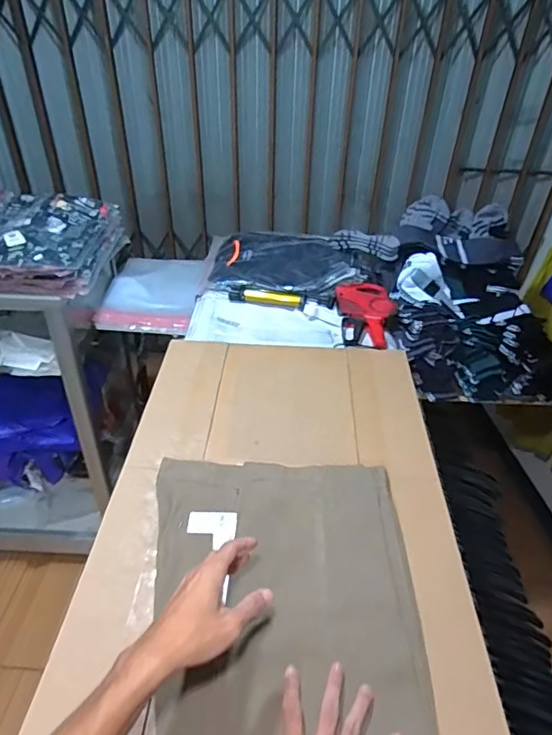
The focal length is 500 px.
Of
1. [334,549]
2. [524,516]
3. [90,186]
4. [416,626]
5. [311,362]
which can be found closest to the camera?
[416,626]

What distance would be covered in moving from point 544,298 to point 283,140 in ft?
3.88

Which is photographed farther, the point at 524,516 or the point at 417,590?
the point at 524,516

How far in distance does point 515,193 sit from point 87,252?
5.896 feet

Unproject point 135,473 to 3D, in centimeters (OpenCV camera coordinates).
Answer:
(-22.0, 16.5, 78.6)

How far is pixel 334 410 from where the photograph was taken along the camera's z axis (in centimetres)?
92.7

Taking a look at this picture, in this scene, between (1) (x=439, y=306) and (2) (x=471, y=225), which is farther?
(2) (x=471, y=225)

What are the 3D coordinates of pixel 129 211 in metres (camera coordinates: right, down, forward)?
(-0.663, -0.705, 2.273)

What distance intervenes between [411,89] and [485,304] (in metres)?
1.12

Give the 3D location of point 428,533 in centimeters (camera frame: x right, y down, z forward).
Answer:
(21.0, 22.8, 69.1)

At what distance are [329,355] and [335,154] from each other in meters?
1.35

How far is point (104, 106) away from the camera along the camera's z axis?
207.0cm

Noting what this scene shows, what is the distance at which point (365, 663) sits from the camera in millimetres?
573

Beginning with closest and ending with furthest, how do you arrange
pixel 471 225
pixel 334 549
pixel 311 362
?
pixel 334 549
pixel 311 362
pixel 471 225

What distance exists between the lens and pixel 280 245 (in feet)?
4.49

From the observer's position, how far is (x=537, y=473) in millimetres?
1883

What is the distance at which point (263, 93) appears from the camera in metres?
1.97

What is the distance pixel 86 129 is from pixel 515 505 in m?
2.27

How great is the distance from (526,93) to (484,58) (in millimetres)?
214

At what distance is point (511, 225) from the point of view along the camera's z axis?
2.19 metres

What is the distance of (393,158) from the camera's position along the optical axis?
2.09 meters

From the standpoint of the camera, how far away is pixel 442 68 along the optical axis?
187.7cm

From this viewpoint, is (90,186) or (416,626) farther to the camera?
(90,186)
